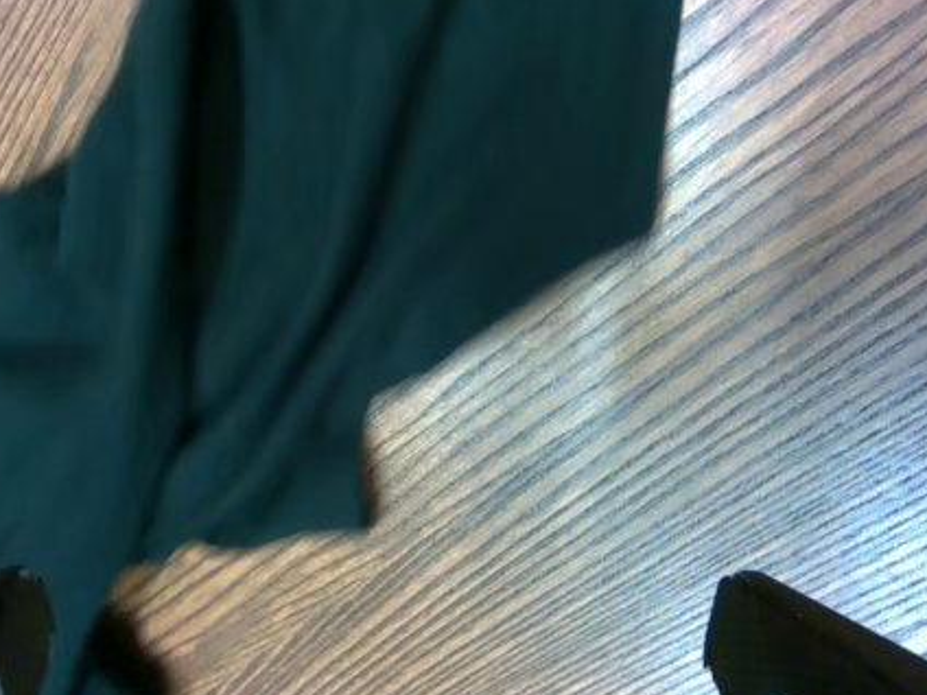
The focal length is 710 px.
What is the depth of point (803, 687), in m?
0.07
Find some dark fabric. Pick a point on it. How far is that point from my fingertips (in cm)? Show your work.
Where the fingertips would meet: at (376, 607), depth ≈ 9.5 cm
Dark fabric: at (66, 396), depth ≈ 25.7 cm
Forward = object depth − fingertip depth = 25.7 − 9.5 = 16.2 cm
Right of the fingertips ≈ -11.3 cm
Down from the fingertips ≈ -1.7 cm
Straight-line distance = √(forward² + right² + down²) = √(16.2² + (-11.3)² + (-1.7)²) = 19.8 cm
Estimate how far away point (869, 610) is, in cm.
18.3
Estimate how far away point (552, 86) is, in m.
0.18
